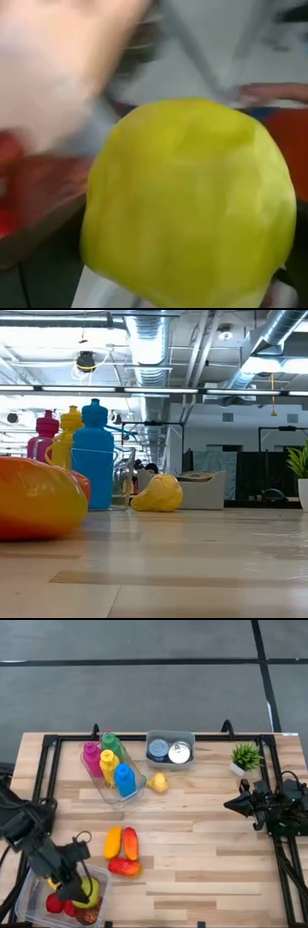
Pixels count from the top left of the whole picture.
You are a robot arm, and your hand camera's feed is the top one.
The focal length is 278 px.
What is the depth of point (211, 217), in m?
0.075
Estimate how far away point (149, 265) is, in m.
0.078
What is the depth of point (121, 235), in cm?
7.9
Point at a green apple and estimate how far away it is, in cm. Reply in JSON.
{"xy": [188, 201], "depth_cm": 7.6}
